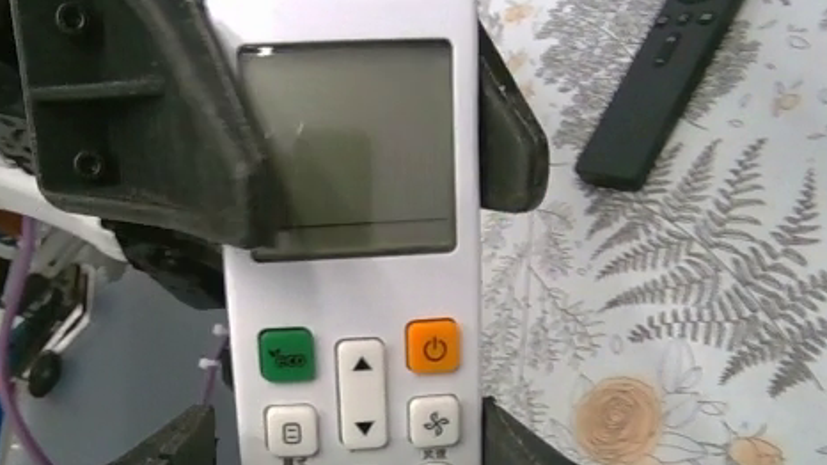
**distance gripper fingertips→the white remote control seen at [346, 39]? In millimetres, please.**
76

